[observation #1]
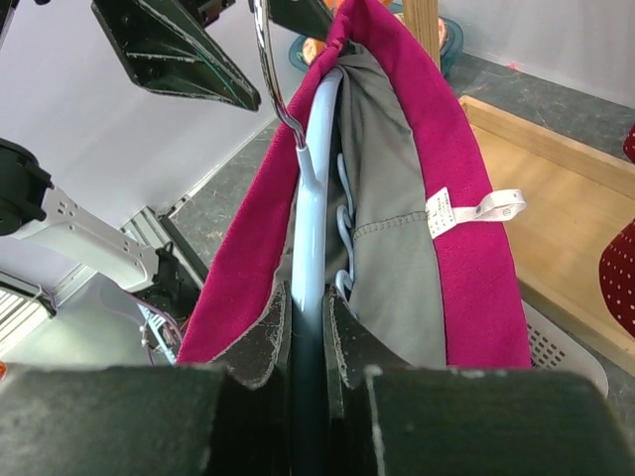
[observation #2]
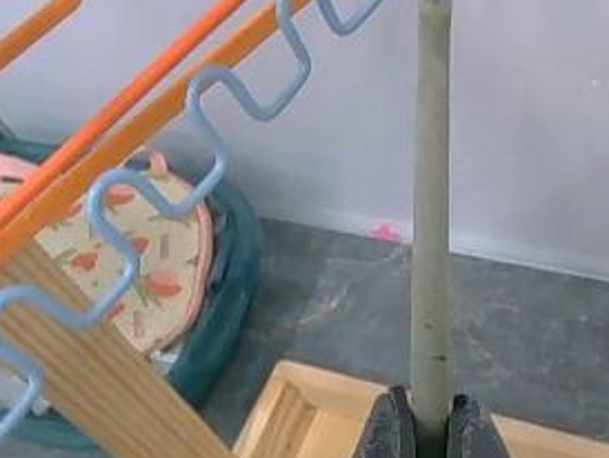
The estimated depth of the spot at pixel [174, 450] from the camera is 20.2 inches.
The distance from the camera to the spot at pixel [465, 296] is 27.9 inches.
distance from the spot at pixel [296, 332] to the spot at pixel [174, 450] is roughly 9.6 inches
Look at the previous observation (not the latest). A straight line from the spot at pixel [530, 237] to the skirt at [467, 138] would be 17.3 inches long.
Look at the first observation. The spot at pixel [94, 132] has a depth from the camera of 29.8 inches.
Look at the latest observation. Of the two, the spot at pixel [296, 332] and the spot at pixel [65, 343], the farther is the spot at pixel [296, 332].
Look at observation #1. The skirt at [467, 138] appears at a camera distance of 8.6 inches.
